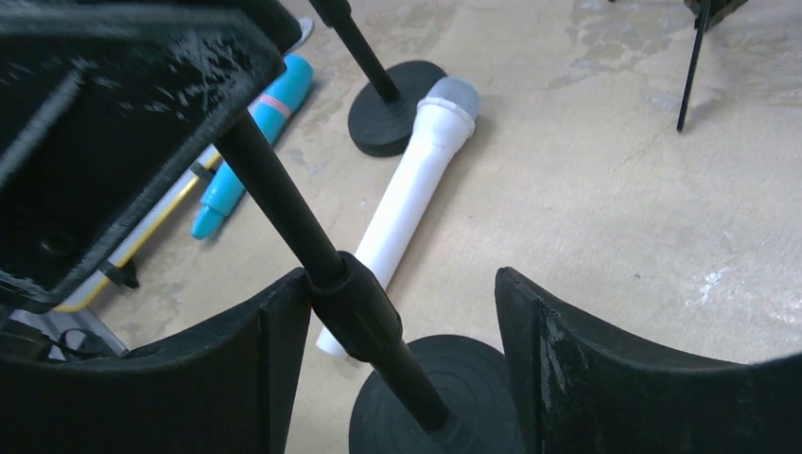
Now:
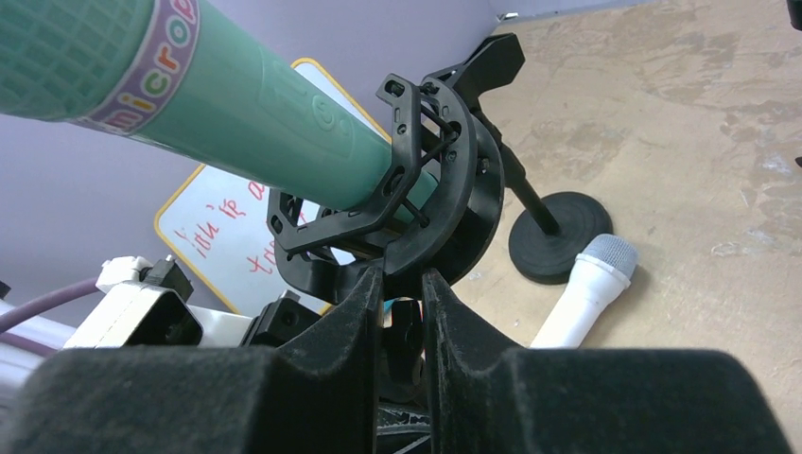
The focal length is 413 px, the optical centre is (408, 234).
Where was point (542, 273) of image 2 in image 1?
[384, 142]
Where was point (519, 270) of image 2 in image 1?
[361, 149]
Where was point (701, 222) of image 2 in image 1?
[534, 64]
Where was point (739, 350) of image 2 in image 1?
[579, 163]
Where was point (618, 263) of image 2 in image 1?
[461, 102]
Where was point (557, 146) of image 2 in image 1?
[392, 29]
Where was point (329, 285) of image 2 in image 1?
moved
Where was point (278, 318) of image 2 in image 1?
moved
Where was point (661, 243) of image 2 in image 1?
[500, 90]
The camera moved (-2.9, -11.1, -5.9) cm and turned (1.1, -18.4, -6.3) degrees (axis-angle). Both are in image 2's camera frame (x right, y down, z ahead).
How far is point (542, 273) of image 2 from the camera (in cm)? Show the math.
Match in image 1: (384, 142)
Lens distortion: small
With the camera's turn undone = (384, 142) rotated by (-1.1, 18.4, 6.3) degrees = (529, 152)
Shift in y = 152 - 273 = -121 px
Pixels from centre = 152 - 234 = -82 px
Depth = (focal length * move down - pixels from centre * move ahead) / shift = (413 * (-11.1) - (-82) * (-5.9)) / (-121) = (-4584.3 - 483.8) / (-121) = -5068.1 / (-121) = 41.9 cm
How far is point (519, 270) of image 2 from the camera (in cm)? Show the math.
Match in image 1: (361, 149)
Lens distortion: small
With the camera's turn undone = (361, 149) rotated by (-1.1, 18.4, 6.3) degrees = (504, 158)
Shift in y = 158 - 270 = -112 px
Pixels from centre = 158 - 234 = -76 px
Depth = (focal length * move down - pixels from centre * move ahead) / shift = (413 * (-11.1) - (-76) * (-5.9)) / (-112) = (-4584.3 - 448.4) / (-112) = -5032.7 / (-112) = 44.9 cm
